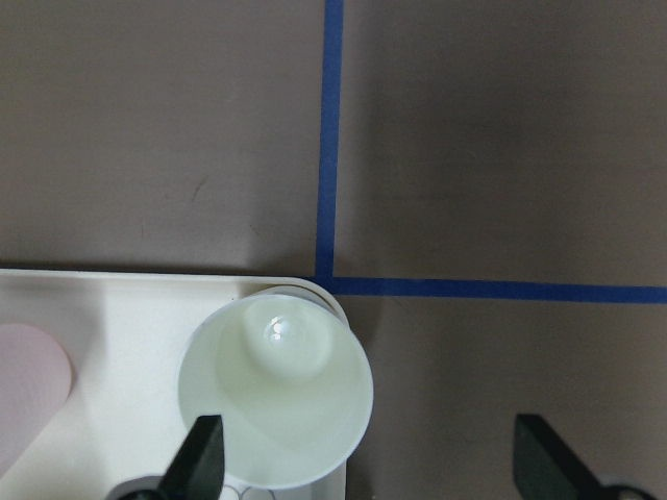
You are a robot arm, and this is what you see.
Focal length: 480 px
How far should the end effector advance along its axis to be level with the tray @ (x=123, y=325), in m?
0.104

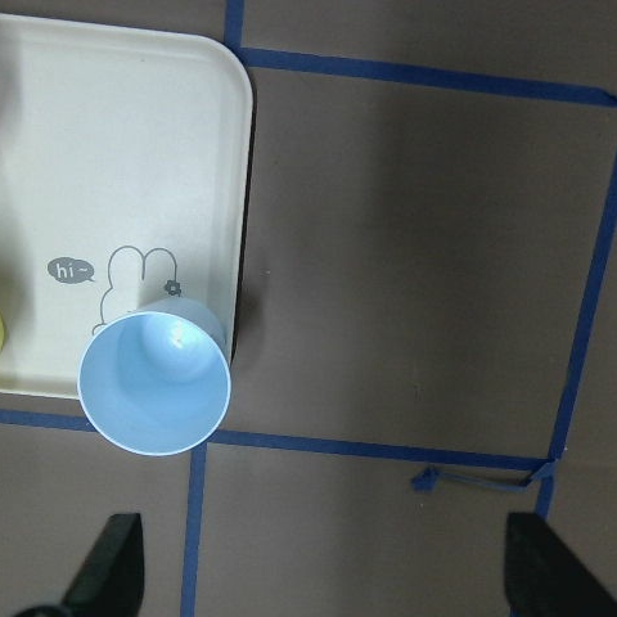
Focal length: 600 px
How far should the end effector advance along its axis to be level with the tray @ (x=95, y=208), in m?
0.211

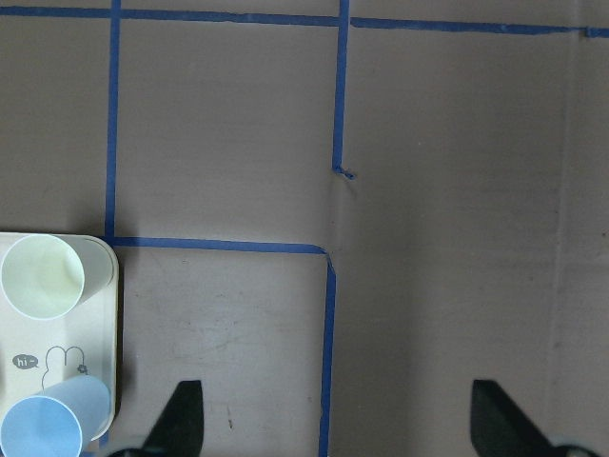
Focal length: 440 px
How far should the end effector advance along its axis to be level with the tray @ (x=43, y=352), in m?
0.308

